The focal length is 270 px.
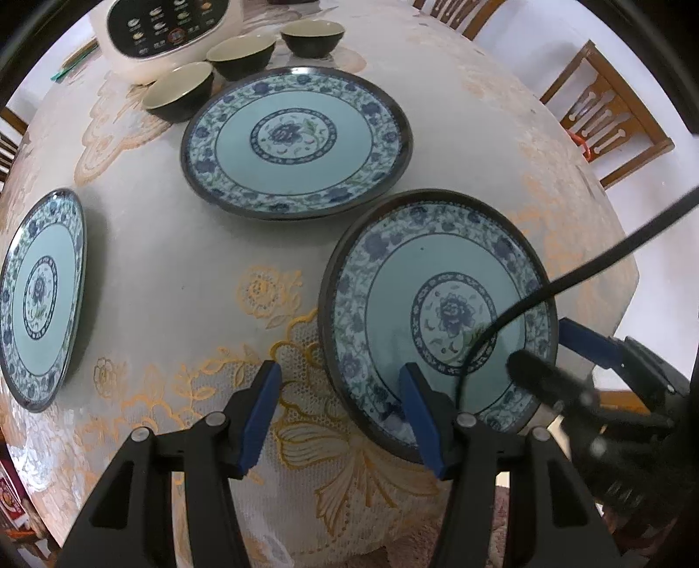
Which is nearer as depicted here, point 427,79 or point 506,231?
point 506,231

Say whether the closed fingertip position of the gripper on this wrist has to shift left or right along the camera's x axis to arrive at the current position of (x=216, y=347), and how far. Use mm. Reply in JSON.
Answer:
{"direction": "left", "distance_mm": 62}

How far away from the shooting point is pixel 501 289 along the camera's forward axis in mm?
141

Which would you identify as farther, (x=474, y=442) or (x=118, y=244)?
(x=118, y=244)

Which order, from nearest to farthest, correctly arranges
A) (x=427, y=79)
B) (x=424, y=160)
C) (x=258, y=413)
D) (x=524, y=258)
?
1. (x=258, y=413)
2. (x=524, y=258)
3. (x=424, y=160)
4. (x=427, y=79)

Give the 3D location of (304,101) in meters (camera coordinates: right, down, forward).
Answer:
(-0.025, -0.145, 0.157)

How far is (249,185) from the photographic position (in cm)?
13.9

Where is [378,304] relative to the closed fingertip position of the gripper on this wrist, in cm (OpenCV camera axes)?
(2.0, -3.2, 0.0)

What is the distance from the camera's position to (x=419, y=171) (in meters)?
0.159

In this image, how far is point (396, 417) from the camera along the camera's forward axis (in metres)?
0.116

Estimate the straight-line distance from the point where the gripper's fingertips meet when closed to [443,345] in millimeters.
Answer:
56

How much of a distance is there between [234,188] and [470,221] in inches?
5.55

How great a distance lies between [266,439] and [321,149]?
170 millimetres

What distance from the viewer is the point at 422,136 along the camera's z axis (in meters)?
0.167

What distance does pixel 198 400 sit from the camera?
0.392 feet

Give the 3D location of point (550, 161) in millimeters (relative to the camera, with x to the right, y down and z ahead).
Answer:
(220, -142, 185)

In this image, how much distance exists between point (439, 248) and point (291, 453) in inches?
5.37

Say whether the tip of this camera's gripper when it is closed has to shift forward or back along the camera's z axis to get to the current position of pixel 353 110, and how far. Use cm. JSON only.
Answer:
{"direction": "forward", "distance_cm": 2.8}

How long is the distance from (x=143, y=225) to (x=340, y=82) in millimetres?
176

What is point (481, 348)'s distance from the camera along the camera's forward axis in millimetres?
132

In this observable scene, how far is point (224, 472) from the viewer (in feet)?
0.188

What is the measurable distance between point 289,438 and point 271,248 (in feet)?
0.328

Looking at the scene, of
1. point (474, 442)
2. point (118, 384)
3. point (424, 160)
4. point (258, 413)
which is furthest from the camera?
point (424, 160)

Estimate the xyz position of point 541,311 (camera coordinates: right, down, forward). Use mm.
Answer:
(129, 8, 135)

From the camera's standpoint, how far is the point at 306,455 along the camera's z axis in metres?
0.120

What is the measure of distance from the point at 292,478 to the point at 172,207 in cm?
17.2
